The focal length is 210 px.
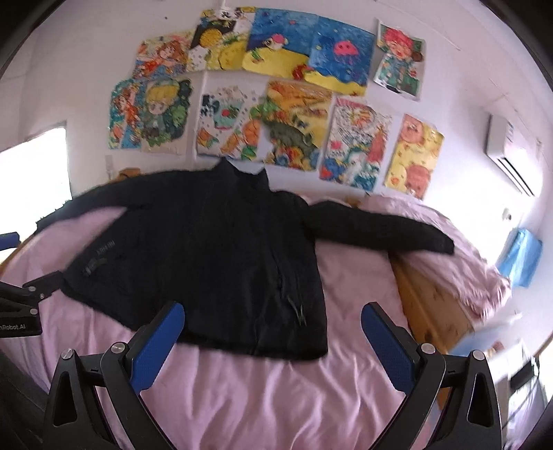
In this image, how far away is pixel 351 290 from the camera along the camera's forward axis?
0.408 meters

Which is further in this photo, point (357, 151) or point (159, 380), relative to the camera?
point (357, 151)

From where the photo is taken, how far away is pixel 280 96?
67.0 centimetres

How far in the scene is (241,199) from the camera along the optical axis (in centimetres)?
65.4

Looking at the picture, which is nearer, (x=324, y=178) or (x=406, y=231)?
(x=406, y=231)

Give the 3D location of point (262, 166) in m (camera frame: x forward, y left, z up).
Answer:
(0.824, 0.044, 0.303)

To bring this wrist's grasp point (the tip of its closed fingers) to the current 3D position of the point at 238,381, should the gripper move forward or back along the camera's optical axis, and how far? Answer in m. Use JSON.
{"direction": "forward", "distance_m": 0.088}

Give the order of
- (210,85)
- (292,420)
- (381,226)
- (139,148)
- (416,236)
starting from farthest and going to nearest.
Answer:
1. (139,148)
2. (210,85)
3. (381,226)
4. (416,236)
5. (292,420)

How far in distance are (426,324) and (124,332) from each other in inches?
20.54

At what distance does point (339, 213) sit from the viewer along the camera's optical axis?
584 millimetres

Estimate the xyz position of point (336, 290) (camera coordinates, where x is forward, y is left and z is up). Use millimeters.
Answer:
(410, -132, -105)

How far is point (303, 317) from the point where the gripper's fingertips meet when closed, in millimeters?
183

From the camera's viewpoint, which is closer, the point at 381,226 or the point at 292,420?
the point at 292,420

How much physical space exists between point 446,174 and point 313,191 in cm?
72.9

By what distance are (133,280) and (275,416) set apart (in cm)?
29.1

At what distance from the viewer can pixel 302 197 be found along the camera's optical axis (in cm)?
77.7

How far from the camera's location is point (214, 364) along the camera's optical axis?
0.758 feet

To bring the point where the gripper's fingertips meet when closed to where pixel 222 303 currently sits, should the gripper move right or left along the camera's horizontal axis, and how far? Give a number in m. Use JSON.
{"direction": "left", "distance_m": 0.073}

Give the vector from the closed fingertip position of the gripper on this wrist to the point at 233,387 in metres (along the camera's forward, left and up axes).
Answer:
(0.080, 0.050, -0.145)

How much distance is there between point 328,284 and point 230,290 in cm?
21.9

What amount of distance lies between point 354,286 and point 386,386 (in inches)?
9.15

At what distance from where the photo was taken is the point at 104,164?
0.797m

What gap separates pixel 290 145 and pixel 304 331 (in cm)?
71.3

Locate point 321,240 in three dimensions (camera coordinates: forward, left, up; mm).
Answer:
(554, -131, -1)

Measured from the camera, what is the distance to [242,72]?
0.618m

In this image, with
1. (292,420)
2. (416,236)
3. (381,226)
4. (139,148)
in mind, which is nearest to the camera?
(292,420)

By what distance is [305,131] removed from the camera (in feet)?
2.432
